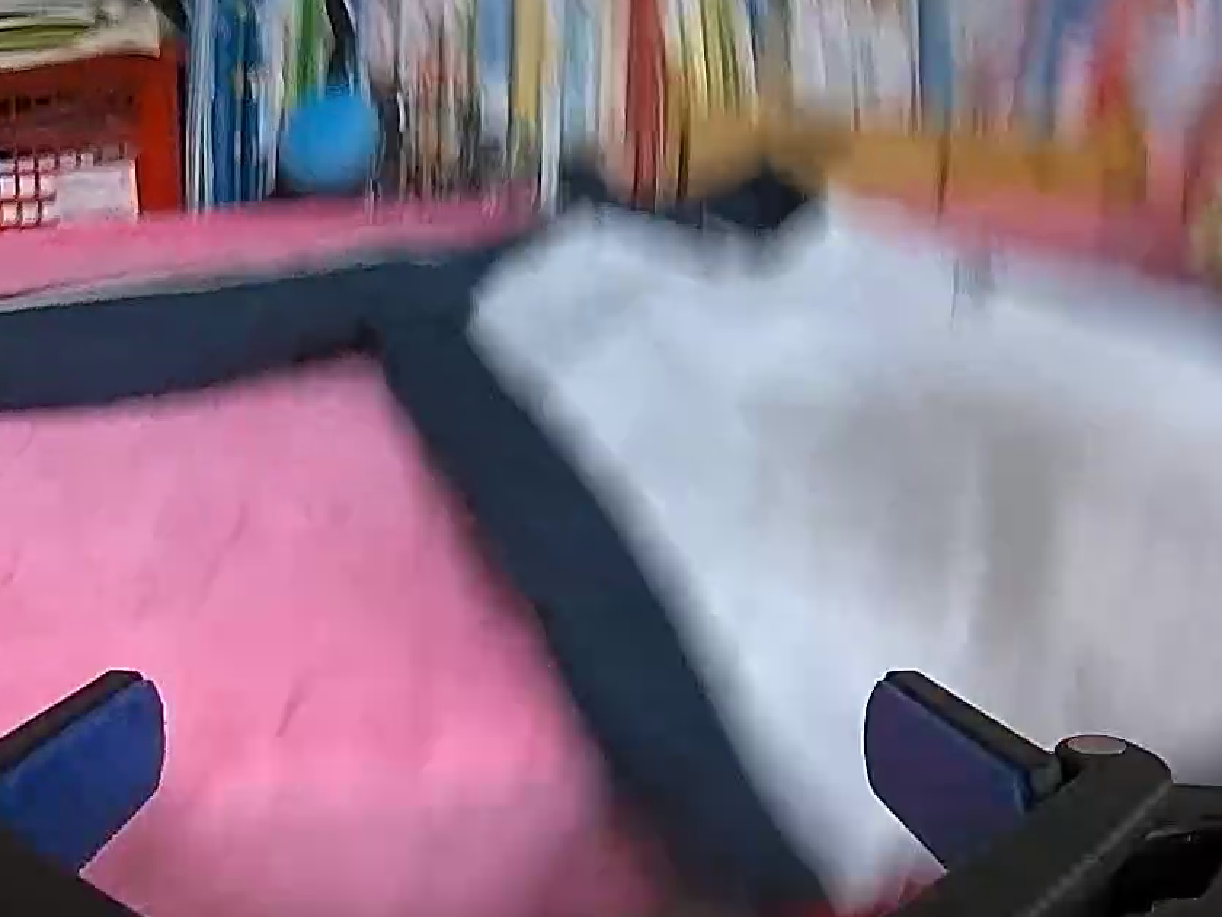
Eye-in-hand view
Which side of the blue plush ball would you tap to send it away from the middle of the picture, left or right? right
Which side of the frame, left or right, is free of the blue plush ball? right
